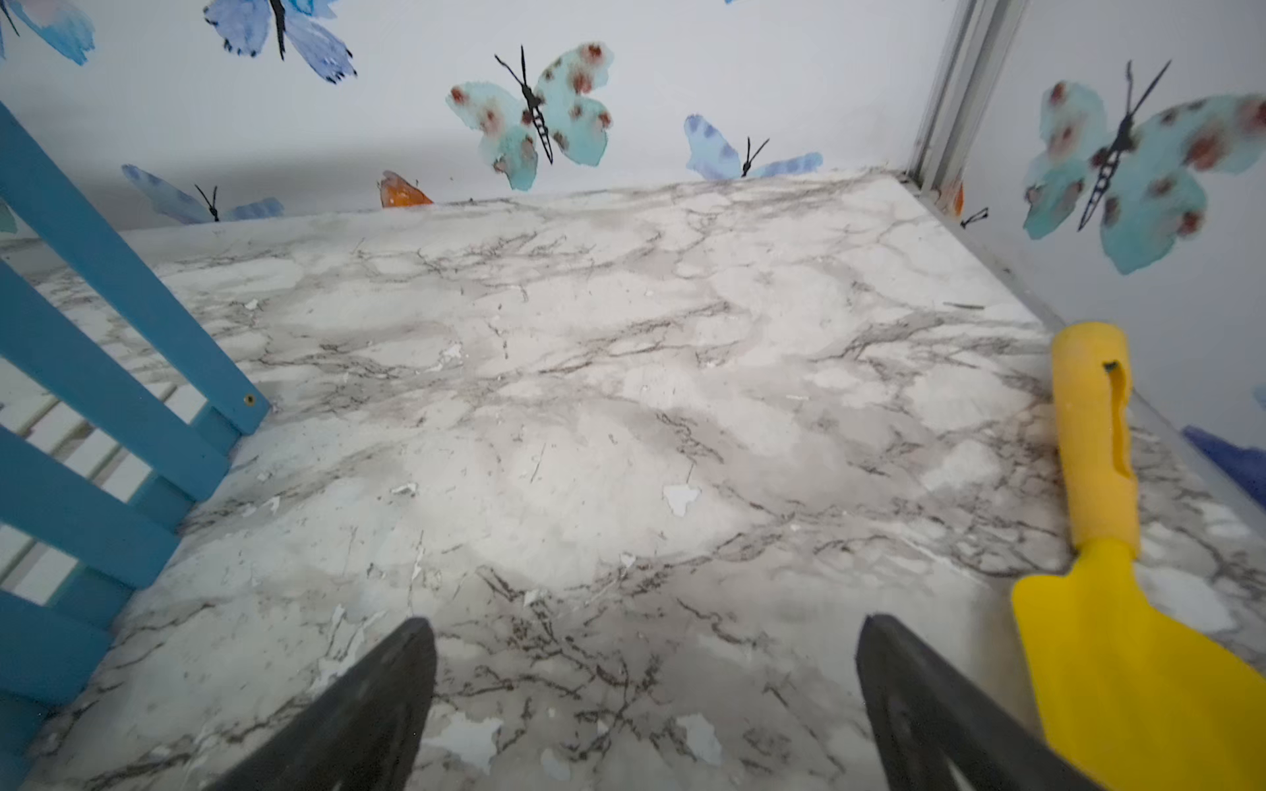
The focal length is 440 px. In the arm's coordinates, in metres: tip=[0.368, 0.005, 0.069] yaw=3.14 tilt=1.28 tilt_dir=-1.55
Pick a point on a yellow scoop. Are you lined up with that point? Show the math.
Yellow scoop: at (1149, 701)
Spot straight below the gripper: (649, 723)
Gap right in the image ≈ 0.144 m
Gap up in the image ≈ 0.002 m
Image right, in the arm's axes = (cos(yaw), sin(yaw)) = (cos(3.14), sin(3.14)) = (-1.000, 0.002)
Image up, in the arm's axes = (-sin(yaw), cos(yaw)) = (-0.002, -1.000)
Move = gap right × image right + gap up × image up = 0.144 × (-1.000, 0.002) + 0.002 × (-0.002, -1.000) = (-0.144, -0.002) m
Goal = tip + move = (0.368, 0.005) + (-0.144, -0.002) = (0.224, 0.003) m
Distance to move = √((-0.144)² + (-0.002)²) = 0.144 m
Lined up (within 0.02 m)? 0.144 ≥ 0.02, so no
